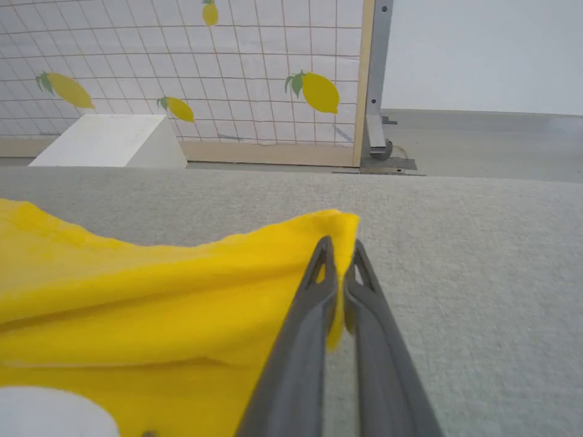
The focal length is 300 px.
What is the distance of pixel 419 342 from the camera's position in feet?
0.442

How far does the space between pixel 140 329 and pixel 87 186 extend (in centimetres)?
15.3

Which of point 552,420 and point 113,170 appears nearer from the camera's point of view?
point 552,420

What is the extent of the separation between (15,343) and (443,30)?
0.889 metres

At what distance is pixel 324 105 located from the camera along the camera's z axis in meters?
0.678

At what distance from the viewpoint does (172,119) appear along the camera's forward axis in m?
0.769

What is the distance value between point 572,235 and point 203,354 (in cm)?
23.4

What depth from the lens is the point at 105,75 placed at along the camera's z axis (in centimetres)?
70.8

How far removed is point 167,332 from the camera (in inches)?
5.60

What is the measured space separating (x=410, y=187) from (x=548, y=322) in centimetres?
12.5

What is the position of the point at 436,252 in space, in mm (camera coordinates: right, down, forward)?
(88, 21, 172)

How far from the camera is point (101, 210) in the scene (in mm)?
221

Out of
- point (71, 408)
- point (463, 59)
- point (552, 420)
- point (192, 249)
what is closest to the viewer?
point (552, 420)

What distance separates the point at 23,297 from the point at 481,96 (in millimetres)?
983

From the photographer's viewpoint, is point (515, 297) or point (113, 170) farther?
point (113, 170)

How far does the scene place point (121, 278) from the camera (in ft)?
0.508

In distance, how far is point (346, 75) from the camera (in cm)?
61.9

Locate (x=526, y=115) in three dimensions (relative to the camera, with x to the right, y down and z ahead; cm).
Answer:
(68.4, -30.4, 78.5)

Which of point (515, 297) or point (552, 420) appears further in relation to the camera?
point (515, 297)

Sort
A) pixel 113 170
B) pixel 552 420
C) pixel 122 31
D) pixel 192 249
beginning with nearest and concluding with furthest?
pixel 552 420 → pixel 192 249 → pixel 113 170 → pixel 122 31

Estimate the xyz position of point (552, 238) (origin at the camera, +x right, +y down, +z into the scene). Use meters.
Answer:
(0.171, 0.014, 0.174)

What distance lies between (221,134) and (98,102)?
297 mm

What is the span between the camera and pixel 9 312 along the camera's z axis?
152 millimetres
